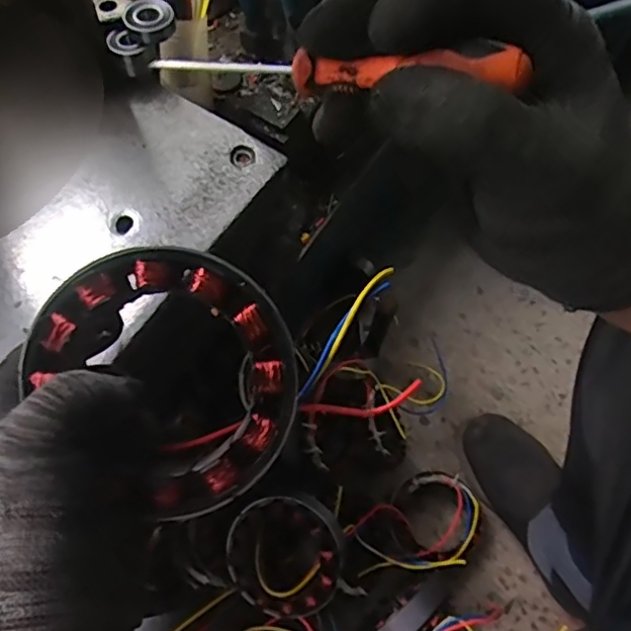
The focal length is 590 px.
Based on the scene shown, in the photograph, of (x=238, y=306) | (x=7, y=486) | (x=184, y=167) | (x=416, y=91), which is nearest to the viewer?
(x=416, y=91)

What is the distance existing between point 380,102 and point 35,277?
306 mm

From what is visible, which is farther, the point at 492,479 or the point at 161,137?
the point at 492,479

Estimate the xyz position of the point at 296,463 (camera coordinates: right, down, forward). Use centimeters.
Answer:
(-2.0, 15.6, 62.2)

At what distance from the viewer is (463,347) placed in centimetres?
89.3

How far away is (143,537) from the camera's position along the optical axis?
9.81 inches

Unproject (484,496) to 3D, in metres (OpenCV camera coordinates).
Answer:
(0.228, 0.243, 0.795)

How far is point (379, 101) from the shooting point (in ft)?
0.614

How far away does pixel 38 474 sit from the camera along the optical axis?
0.207 m

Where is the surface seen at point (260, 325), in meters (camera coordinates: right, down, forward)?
(-0.024, 0.004, 0.253)

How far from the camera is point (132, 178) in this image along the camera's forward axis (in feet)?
1.453

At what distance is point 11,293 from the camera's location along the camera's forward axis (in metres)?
0.399

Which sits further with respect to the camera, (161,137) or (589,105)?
(161,137)

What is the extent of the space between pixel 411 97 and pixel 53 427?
170 mm

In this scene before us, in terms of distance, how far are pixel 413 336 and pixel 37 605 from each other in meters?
0.743

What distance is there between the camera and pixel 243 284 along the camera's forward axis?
25.4 centimetres

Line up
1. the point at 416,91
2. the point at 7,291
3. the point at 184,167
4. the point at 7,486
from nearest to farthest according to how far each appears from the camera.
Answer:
the point at 416,91 < the point at 7,486 < the point at 7,291 < the point at 184,167

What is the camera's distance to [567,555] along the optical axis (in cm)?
66.6

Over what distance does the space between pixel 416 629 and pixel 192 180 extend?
1.684 ft

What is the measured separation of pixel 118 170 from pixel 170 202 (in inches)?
1.97

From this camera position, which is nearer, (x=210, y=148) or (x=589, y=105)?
(x=589, y=105)

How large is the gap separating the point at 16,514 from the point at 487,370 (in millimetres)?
770

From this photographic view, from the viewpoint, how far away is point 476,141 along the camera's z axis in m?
0.181
